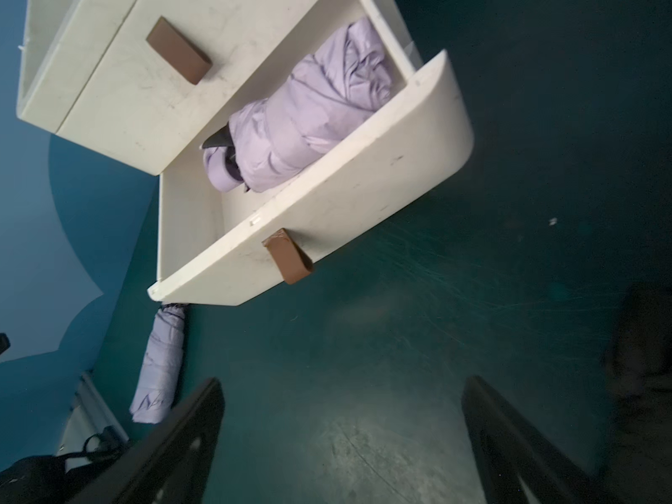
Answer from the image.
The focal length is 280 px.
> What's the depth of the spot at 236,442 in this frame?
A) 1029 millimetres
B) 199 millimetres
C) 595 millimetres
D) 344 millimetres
D) 344 millimetres
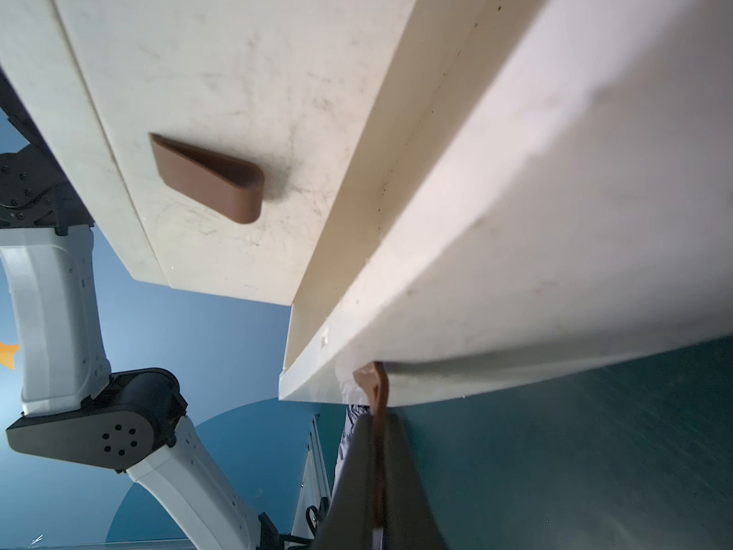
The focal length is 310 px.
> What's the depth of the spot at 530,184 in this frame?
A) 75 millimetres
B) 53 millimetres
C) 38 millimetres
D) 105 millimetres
C) 38 millimetres
